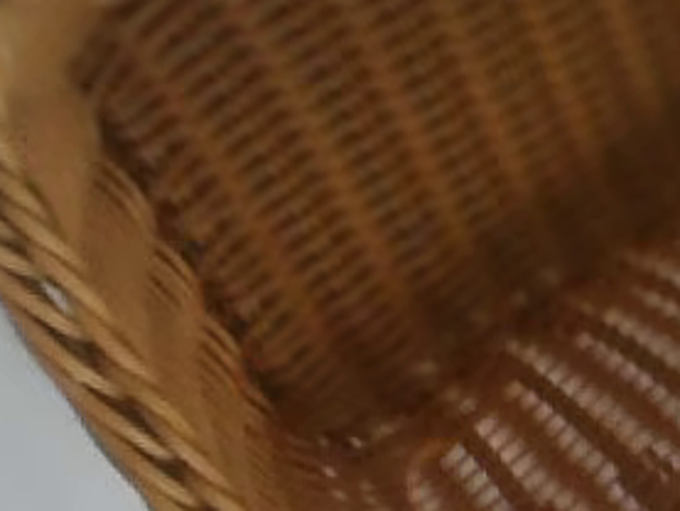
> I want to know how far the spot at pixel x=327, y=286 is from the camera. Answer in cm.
It's roughly 30.6 cm from the lens.
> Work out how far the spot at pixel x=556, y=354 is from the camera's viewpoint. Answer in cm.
I'd say 32.6 cm.
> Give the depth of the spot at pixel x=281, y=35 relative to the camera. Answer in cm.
About 28.6 cm.
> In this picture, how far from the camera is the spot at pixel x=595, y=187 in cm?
Approximately 33.4 cm.
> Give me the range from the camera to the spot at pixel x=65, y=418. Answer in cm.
The camera is 30.4 cm from the spot at pixel x=65, y=418.
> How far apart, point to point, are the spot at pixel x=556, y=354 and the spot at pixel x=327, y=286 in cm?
It comes to 6.5 cm.
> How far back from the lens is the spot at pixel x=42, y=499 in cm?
Depth: 30.6 cm.
